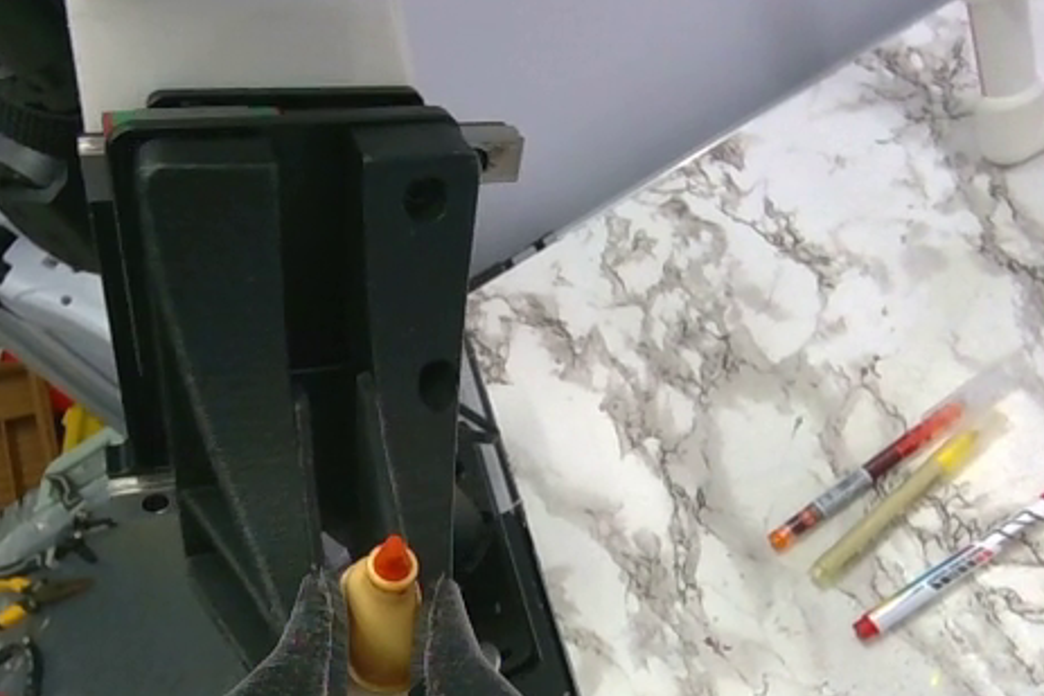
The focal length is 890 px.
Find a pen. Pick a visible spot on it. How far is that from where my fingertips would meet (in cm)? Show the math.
Where the fingertips would meet: at (400, 597), depth ≈ 14.9 cm
Pen: at (948, 462), depth ≈ 42.6 cm
Forward = object depth - fingertip depth = 42.6 - 14.9 = 27.7 cm
Right of the fingertips ≈ 25.5 cm
Down from the fingertips ≈ -2.9 cm
Total distance = sqrt(forward^2 + right^2 + down^2) = sqrt(27.7^2 + 25.5^2 + (-2.9)^2) = 37.8 cm
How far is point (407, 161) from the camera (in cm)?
14.4
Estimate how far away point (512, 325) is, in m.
0.665
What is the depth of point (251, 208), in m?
0.140
